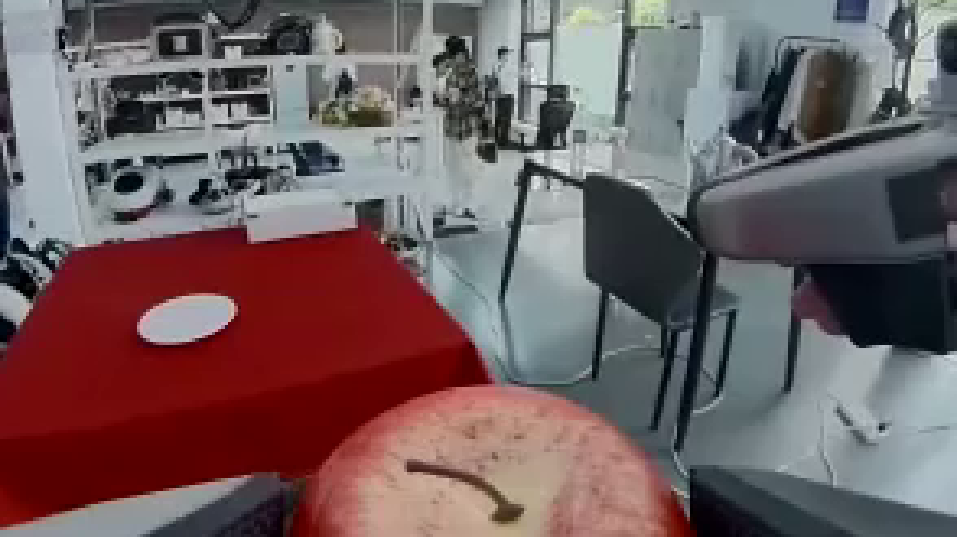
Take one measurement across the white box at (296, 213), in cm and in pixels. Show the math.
Physical span ≈ 23.9 cm
Edges: (244, 220), (351, 206)
Apparent span = √((351 - 244)² + (220 - 206)²) = 108 px
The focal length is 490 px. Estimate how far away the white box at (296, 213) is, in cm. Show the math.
Distance = focal length · physical span / apparent span = 490 · 23.9 / 108 = 108.4 cm
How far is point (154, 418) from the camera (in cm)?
51.1
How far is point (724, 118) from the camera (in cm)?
411.5
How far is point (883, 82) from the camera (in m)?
3.170
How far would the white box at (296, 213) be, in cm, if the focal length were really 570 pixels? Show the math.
Distance = focal length · physical span / apparent span = 570 · 23.9 / 108 = 126.1 cm
